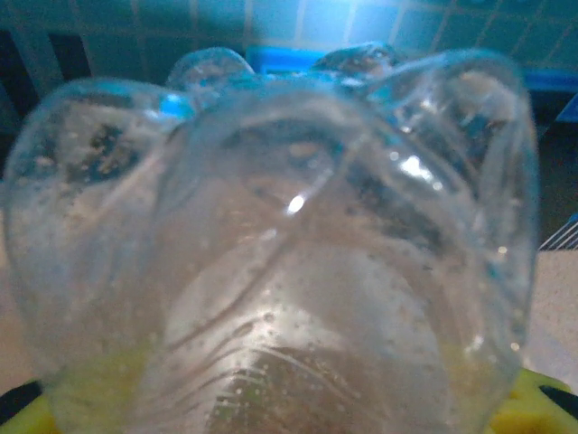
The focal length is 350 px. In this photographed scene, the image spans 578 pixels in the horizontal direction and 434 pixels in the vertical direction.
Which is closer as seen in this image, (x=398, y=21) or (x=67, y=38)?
(x=67, y=38)

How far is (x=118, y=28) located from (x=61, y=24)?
36mm

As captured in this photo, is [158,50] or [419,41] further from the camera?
[419,41]

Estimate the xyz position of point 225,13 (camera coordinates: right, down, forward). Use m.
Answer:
(-0.044, -0.141, 0.242)

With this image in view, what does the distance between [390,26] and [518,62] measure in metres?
0.131

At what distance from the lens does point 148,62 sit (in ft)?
0.853

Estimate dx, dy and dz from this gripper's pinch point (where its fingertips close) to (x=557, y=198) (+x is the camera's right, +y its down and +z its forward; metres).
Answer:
(0.362, -0.059, 0.377)

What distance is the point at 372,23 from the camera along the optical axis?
261 mm

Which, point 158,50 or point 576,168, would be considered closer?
point 158,50

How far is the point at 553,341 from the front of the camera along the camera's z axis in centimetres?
47.5

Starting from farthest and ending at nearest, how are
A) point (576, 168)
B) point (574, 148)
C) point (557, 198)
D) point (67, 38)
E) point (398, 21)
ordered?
point (557, 198) > point (576, 168) > point (574, 148) > point (398, 21) > point (67, 38)

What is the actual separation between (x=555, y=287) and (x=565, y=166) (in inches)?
8.53

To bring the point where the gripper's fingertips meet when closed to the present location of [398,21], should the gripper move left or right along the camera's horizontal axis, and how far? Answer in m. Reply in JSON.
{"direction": "right", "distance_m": 0.082}

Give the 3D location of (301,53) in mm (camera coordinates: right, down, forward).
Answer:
(10, -126, 272)

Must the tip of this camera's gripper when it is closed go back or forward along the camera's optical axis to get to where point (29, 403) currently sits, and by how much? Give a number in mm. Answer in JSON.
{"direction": "back", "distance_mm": 37}

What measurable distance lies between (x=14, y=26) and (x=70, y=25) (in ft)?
0.112

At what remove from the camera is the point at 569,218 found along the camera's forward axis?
513 mm

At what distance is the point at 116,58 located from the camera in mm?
254

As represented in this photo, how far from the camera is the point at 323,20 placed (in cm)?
25.5

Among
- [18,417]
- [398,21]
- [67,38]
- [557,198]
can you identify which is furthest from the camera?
[557,198]

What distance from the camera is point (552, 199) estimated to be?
0.471 metres

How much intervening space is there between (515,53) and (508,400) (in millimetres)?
332

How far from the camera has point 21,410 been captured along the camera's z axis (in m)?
0.055

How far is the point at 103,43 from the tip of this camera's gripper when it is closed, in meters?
0.255

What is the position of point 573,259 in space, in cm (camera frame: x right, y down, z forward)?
(47.2, 7.2, 57.6)

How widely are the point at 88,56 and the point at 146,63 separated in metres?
0.039

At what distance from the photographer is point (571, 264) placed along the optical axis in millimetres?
569
